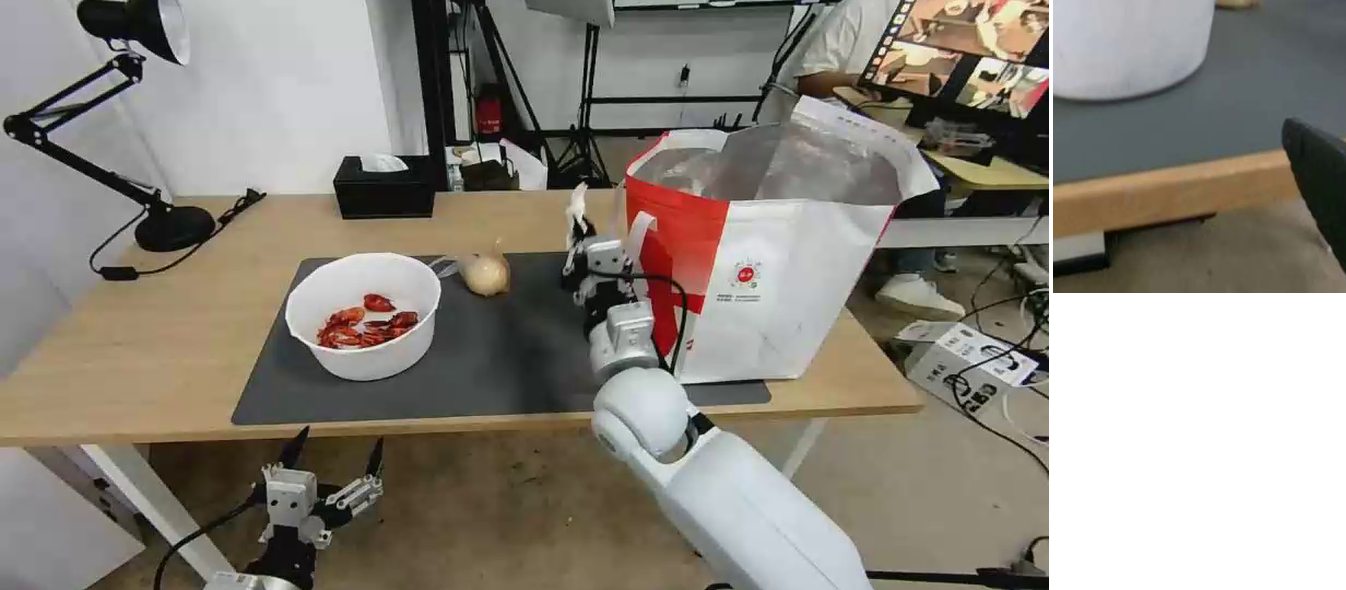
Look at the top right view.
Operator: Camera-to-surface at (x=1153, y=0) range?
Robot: 21.1 cm
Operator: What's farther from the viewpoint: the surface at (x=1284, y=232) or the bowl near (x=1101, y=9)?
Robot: the surface at (x=1284, y=232)
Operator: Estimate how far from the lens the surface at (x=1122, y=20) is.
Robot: 20.8 cm
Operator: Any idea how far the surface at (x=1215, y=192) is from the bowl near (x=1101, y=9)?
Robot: 11.5 cm
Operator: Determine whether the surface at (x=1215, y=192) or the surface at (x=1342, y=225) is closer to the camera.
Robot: the surface at (x=1342, y=225)
